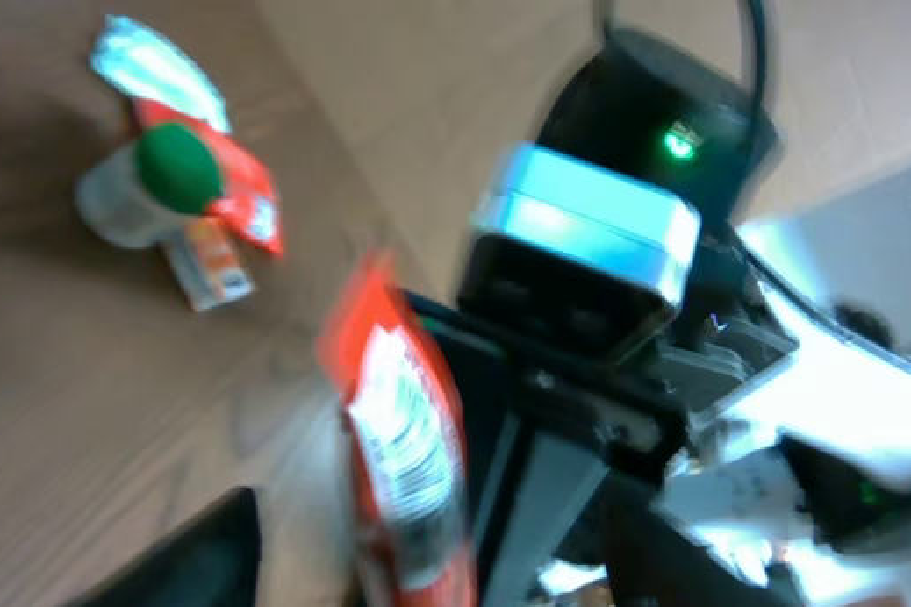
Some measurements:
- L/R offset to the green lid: left 18 centimetres
